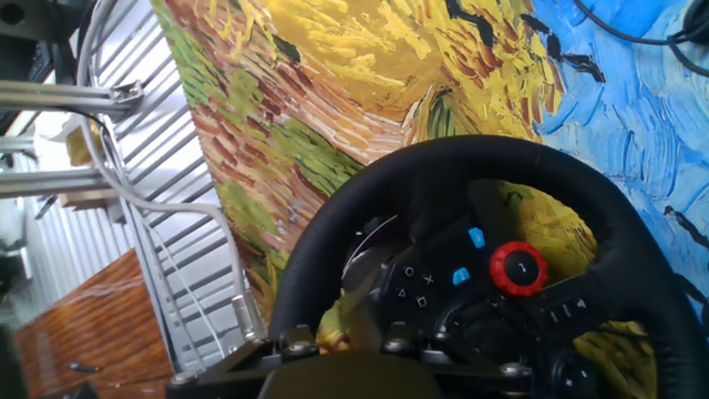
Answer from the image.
Looking through the camera, the surface at column 579, row 93 is about 16 inches away.
The surface at column 531, row 328 lies at a distance from the surface at column 439, row 311 of about 2 inches.
The surface at column 473, row 266 sits 13 inches from the camera.
From where the picture was taken, the surface at column 98, row 146 is about 32 inches away.
Looking through the camera, the surface at column 460, row 258 is about 12 inches away.
The surface at column 465, row 229 appears at a camera distance of 13 inches.
